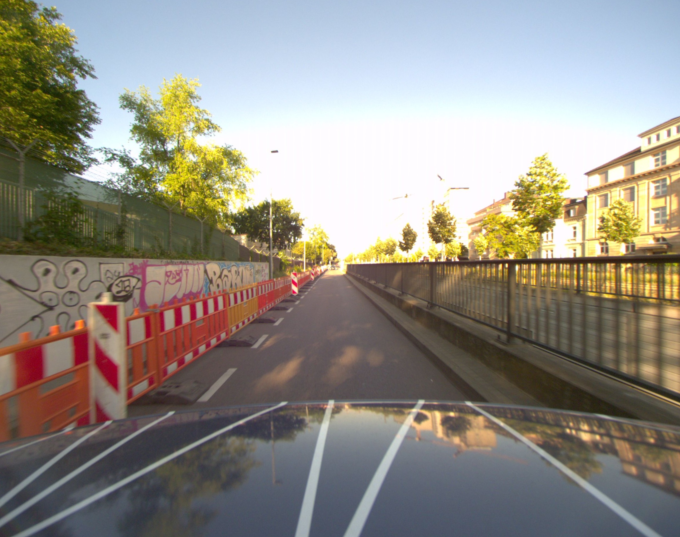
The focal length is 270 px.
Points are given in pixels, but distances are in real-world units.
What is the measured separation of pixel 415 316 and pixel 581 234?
187 feet

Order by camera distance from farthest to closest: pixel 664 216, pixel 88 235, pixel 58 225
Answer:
1. pixel 664 216
2. pixel 88 235
3. pixel 58 225

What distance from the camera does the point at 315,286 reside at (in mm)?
20097

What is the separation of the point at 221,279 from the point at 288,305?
303cm

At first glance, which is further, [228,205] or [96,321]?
[228,205]

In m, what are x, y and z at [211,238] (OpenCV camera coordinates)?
(-6.70, -1.53, 13.55)

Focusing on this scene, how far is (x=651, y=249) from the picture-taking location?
3688 cm

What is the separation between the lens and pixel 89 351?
200 centimetres

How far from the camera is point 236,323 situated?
587 centimetres

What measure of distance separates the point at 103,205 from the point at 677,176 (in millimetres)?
55636

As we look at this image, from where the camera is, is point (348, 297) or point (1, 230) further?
point (348, 297)

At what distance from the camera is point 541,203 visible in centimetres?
1126

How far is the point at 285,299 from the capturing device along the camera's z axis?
1202 cm

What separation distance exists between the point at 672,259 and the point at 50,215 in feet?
170

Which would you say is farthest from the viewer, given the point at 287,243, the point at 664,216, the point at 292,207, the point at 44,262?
the point at 287,243

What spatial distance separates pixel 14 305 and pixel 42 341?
0.75 meters

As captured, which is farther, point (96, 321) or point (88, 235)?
point (88, 235)

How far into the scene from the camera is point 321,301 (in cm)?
1232

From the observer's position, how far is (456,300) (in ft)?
15.0

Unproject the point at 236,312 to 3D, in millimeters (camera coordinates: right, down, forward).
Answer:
(-2314, 979, 5829)

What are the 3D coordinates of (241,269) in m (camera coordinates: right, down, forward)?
(-5.13, 0.07, 13.54)

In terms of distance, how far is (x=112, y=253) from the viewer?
7.21 metres

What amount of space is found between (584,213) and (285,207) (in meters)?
54.0
